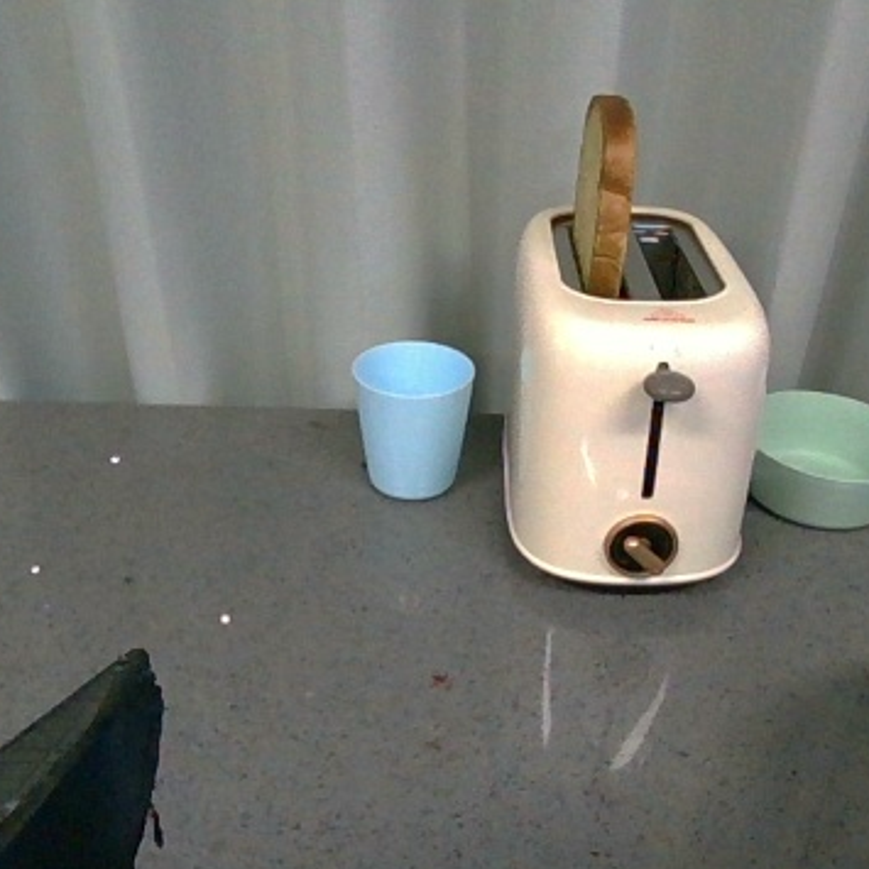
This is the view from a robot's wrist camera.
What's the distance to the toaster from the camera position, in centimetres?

Roughly 48.8 cm from the viewpoint.

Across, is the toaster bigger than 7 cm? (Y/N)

Y

